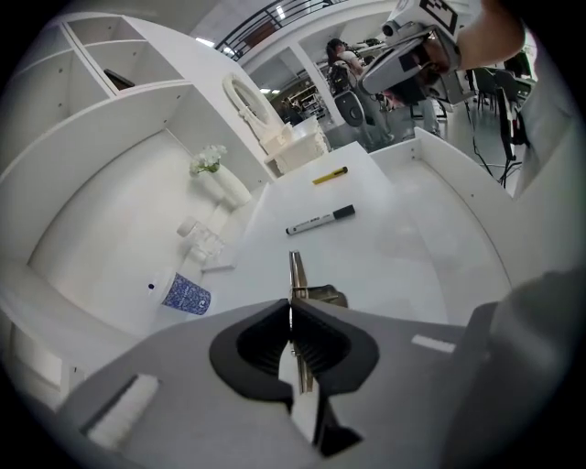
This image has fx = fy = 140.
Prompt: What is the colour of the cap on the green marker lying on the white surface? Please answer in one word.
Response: Black; the marker's body is white, not green.

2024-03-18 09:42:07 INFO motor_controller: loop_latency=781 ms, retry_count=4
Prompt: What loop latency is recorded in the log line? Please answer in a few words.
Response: 781 ms

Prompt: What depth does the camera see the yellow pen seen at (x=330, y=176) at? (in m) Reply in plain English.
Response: I'd say 0.348 m.

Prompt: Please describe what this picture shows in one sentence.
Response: A gripper holds a metallic object above a white surface on which two pen-like items lie, with white shelving, a vase of white flowers and a blue-patterned object nearby, and a person in the background.

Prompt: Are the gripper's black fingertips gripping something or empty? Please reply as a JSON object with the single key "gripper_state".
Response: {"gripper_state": "gripping something"}

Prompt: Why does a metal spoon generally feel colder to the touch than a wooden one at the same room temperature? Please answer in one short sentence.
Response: Metal conducts heat away from the skin faster than wood does.

